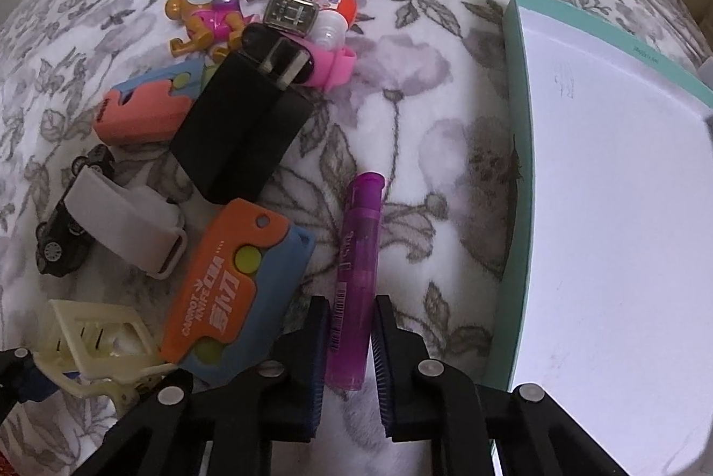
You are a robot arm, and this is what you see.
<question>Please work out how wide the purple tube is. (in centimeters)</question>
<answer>1.4 cm</answer>
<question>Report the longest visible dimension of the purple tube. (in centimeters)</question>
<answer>8.3 cm</answer>
